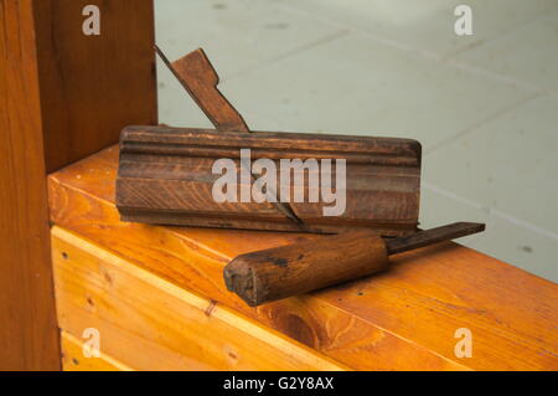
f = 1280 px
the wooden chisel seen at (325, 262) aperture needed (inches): 1.3
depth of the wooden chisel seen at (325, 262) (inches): 36.4
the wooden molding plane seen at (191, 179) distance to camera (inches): 38.8
